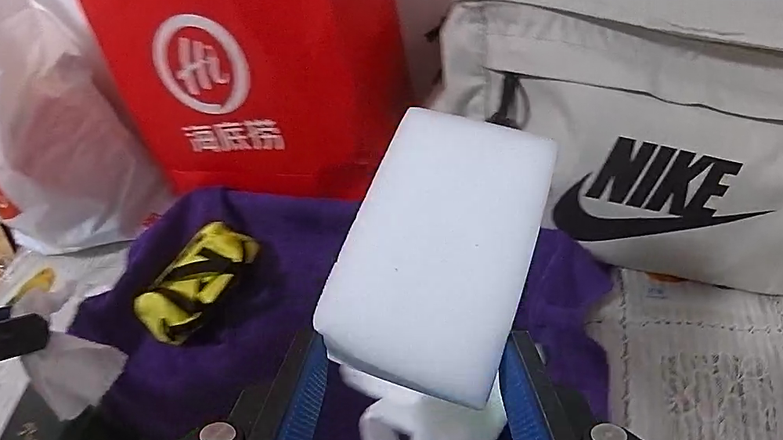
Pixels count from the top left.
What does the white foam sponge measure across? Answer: Close to 4.7 cm.
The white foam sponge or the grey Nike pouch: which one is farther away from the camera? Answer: The more distant is the grey Nike pouch.
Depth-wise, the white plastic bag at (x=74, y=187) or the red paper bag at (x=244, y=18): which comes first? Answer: The red paper bag is nearer the lens.
